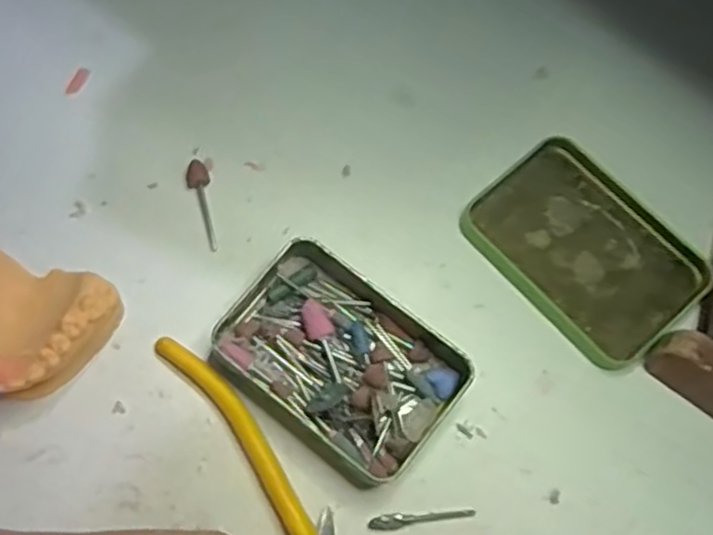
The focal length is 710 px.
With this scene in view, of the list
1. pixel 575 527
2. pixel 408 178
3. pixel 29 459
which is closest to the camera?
pixel 29 459

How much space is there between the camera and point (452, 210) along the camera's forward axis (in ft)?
1.152

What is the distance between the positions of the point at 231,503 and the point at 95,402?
0.237ft

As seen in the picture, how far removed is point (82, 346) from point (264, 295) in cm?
8.3

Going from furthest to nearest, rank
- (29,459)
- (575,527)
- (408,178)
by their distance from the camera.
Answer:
(408,178)
(575,527)
(29,459)

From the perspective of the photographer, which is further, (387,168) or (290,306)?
(387,168)

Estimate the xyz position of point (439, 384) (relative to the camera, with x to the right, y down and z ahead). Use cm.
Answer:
(3.3, 5.0, 31.2)

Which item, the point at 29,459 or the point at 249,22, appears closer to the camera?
the point at 29,459

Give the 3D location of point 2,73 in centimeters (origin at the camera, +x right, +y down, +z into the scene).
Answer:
(-17.7, -9.7, 33.9)

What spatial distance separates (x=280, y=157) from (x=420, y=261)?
3.28 inches

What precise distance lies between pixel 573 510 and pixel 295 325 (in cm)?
14.0

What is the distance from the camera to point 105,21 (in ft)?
1.177

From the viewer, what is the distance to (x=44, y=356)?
26.6 centimetres

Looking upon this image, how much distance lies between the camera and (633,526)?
0.318 m

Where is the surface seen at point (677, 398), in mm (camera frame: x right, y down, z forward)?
(136, 58, 340)

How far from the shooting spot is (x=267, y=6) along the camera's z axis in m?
0.388

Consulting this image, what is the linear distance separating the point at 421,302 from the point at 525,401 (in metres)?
0.062

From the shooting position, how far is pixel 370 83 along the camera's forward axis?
14.80 inches

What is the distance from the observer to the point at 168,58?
359 mm

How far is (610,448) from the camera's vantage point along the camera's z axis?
329mm

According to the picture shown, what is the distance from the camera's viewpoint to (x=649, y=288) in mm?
357

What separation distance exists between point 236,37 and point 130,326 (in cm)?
16.5
